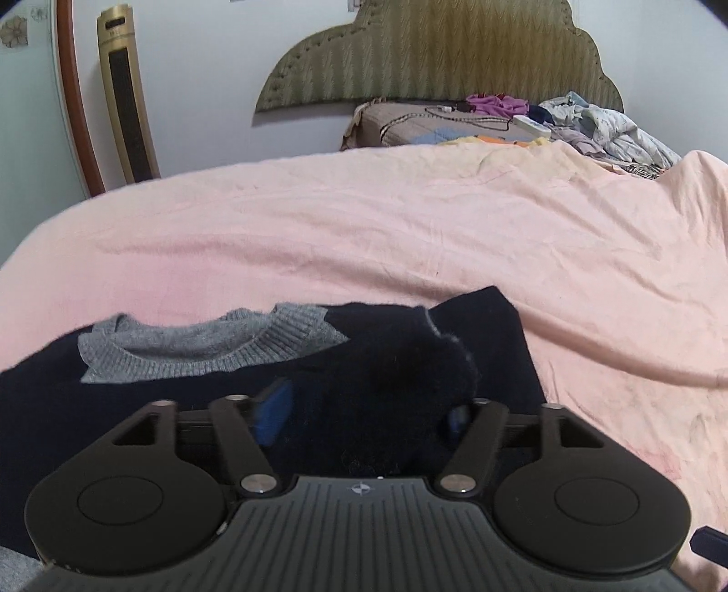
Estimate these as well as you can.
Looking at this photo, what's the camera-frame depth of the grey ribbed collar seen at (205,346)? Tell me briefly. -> Maybe 20.4 centimeters.
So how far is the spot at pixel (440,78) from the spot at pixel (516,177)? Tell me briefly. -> Around 103.6 centimeters, point to point.
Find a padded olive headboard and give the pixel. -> (432,50)
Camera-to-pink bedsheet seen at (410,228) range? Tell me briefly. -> Roughly 33.0 centimeters from the viewpoint.
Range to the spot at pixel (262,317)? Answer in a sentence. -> It's about 20.6 centimeters away.
